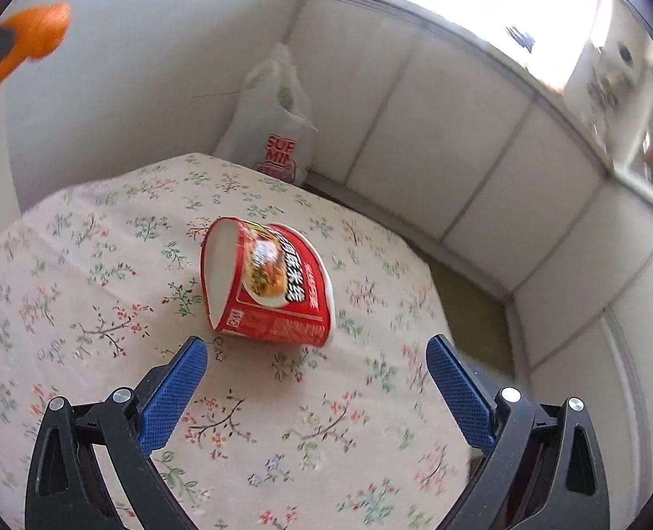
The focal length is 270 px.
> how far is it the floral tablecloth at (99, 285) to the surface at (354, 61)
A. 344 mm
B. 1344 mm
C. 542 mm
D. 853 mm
D
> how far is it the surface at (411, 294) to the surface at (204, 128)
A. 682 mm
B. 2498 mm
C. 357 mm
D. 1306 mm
A
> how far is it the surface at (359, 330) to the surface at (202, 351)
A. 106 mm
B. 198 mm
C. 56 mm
B
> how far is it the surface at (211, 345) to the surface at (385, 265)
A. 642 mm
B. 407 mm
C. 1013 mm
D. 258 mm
D
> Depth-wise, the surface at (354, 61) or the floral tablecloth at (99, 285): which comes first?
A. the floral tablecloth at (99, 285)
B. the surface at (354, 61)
A
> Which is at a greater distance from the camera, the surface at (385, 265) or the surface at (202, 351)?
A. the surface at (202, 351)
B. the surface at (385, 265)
B
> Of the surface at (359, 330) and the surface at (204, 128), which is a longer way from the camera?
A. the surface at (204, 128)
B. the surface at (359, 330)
A
